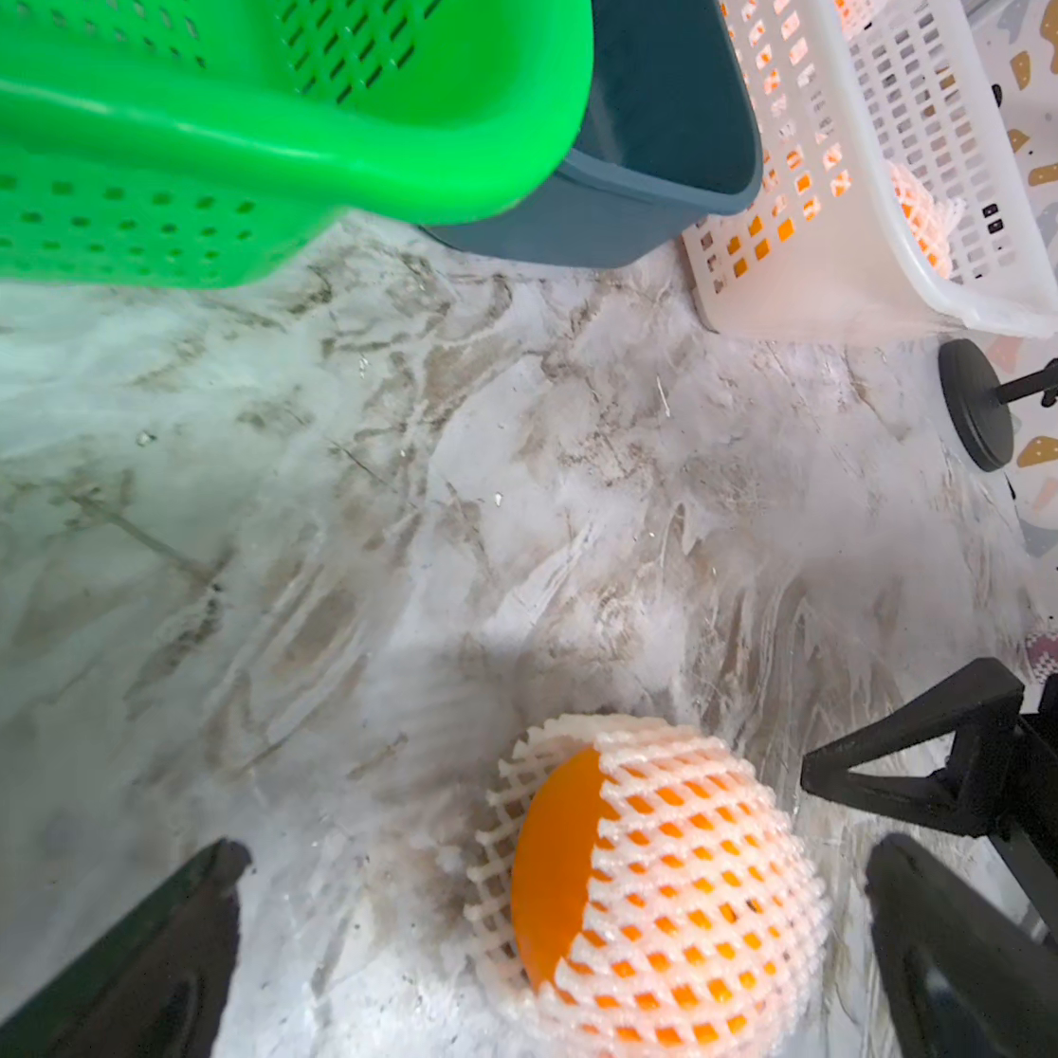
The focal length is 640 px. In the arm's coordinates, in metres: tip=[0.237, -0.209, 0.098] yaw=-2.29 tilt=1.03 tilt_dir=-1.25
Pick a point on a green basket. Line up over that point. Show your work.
Green basket: pixel (33, 100)
Spot straight below the gripper: (328, 834)
Gap right in the picture ≈ -0.079 m
Gap up in the picture ≈ 0.077 m
Picture right, in the arm's axes = (cos(yaw), sin(yaw)) = (cos(-2.29), sin(-2.29)) = (-0.659, -0.752)
Picture up, in the arm's axes = (-sin(yaw), cos(yaw)) = (0.752, -0.659)
Move = gap right · picture right + gap up · picture up = -0.079 · (-0.659, -0.752) + 0.077 · (0.752, -0.659) = (0.110, 0.009) m
New position = tip + move = (0.237, -0.209) + (0.110, 0.009) = (0.347, -0.200) m
Length of the move = √(0.110² + 0.009²) = 0.110 m
Already lined up (within 0.02 m)? 0.110 ≥ 0.02, so no
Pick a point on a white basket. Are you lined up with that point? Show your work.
White basket: pixel (811, 269)
Spot straight below the gripper: (328, 834)
Gap right in the picture ≈ 0.150 m
Gap up in the picture ≈ 0.192 m
Picture right, in the arm's axes = (cos(yaw), sin(yaw)) = (cos(-2.29), sin(-2.29)) = (-0.659, -0.752)
Picture up, in the arm's axes = (-sin(yaw), cos(yaw)) = (0.752, -0.659)
Move = gap right · picture right + gap up · picture up = 0.150 · (-0.659, -0.752) + 0.192 · (0.752, -0.659) = (0.046, -0.239) m
New position = tip + move = (0.237, -0.209) + (0.046, -0.239) = (0.283, -0.448) m
Length of the move = √(0.046² + (-0.239)²) = 0.243 m
Lined up (within 0.02 m)? 0.243 ≥ 0.02, so no
